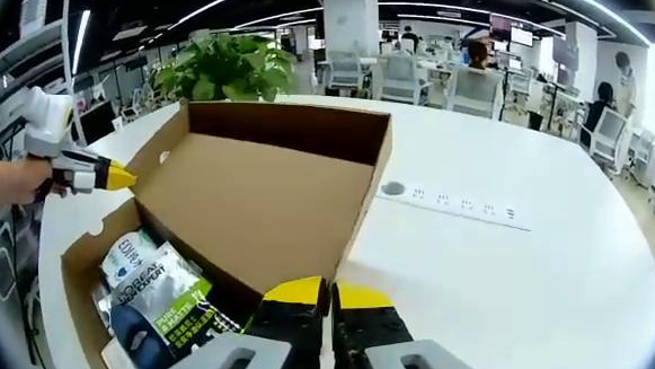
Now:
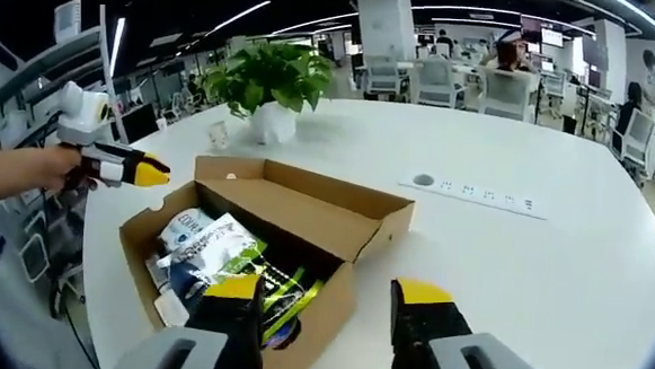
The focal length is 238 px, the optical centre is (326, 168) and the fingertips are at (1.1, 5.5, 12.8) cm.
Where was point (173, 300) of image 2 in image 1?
[118, 353]
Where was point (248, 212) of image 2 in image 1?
[185, 244]
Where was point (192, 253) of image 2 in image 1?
[132, 293]
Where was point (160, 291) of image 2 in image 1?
[109, 331]
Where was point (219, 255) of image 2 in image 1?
[160, 297]
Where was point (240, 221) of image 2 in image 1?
[181, 253]
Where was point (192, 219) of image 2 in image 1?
[132, 246]
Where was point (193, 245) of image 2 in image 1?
[132, 283]
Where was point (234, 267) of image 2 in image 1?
[178, 313]
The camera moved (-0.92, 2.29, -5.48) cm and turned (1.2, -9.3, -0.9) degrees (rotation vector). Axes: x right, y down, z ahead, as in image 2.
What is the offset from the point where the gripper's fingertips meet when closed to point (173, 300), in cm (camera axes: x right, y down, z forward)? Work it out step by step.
Match in image 1: (118, 353)
Lens distortion: too large to triangulate
Depth by eye ≈ 16.6 cm
Right of the camera ≈ -14.6 cm
Down from the camera ≈ 12.6 cm
Offset = (right, down, depth) - fingertips = (-14.6, 12.6, 16.6) - (1.1, 5.5, 12.8) = (-15.7, 7.1, 3.8) cm
Between the fingers? no
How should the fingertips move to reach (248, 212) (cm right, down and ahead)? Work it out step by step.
Match in image 1: (185, 244)
Lens distortion: too large to triangulate
Depth by eye ≈ 25.1 cm
Right of the camera ≈ -8.6 cm
Down from the camera ≈ 4.9 cm
Offset = (right, down, depth) - fingertips = (-8.6, 4.9, 25.1) - (1.1, 5.5, 12.8) = (-9.7, -0.6, 12.3) cm
Between the fingers? no
